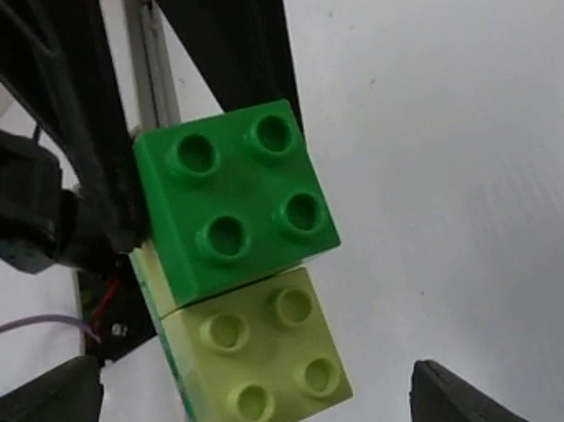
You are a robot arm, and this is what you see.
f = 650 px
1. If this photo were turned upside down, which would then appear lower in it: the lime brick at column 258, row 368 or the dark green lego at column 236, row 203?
the dark green lego
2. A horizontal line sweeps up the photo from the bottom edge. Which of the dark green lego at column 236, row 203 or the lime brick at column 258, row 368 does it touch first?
the lime brick
